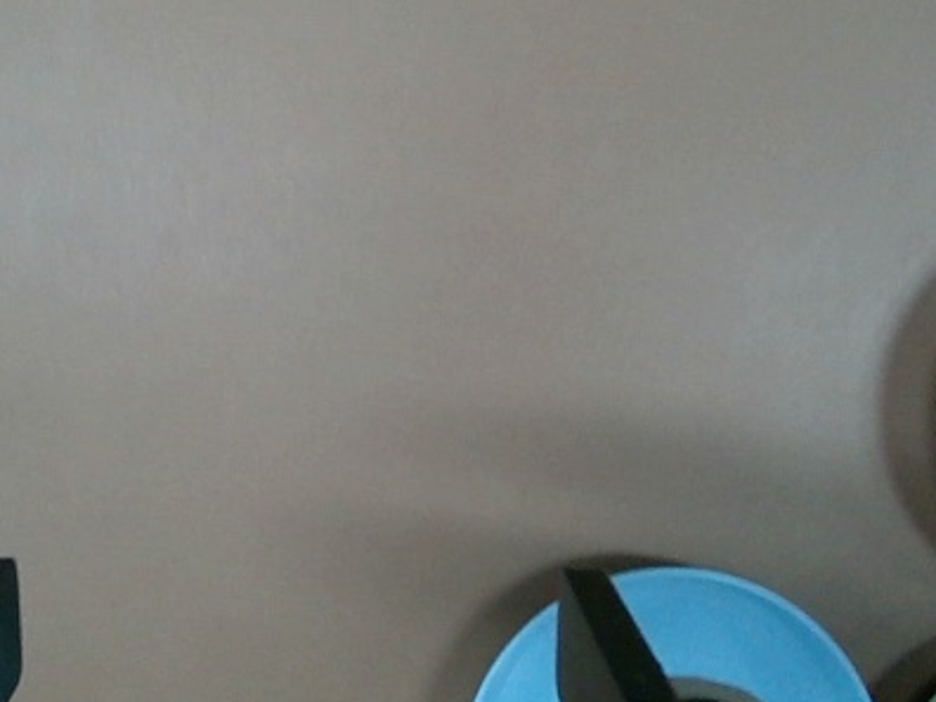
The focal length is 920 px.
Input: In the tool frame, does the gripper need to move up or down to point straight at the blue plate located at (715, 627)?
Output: down
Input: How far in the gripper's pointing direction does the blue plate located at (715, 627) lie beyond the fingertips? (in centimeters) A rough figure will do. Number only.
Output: 27
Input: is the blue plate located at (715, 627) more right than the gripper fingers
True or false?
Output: True.
